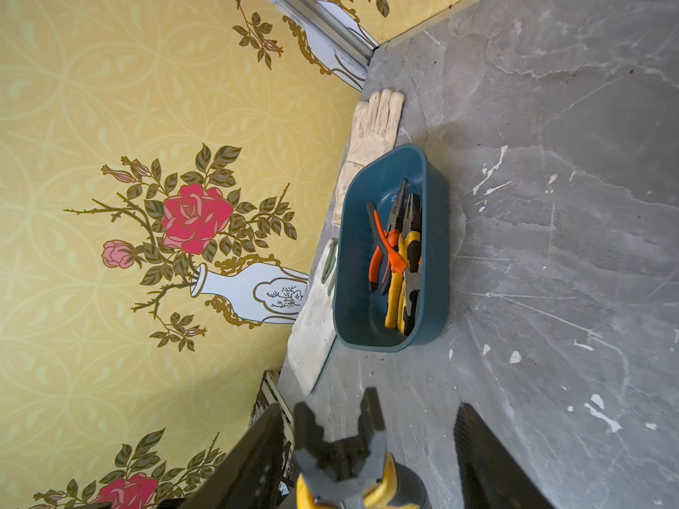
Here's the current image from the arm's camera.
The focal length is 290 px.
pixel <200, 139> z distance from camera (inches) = 21
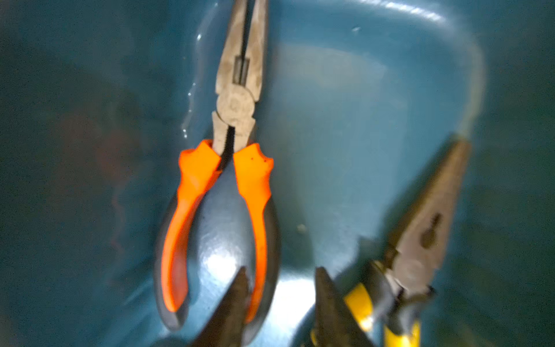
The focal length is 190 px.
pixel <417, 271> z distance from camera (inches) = 4
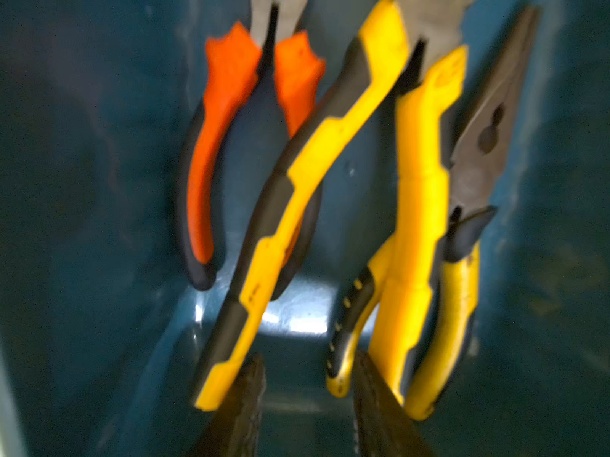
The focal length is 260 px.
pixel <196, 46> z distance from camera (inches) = 4
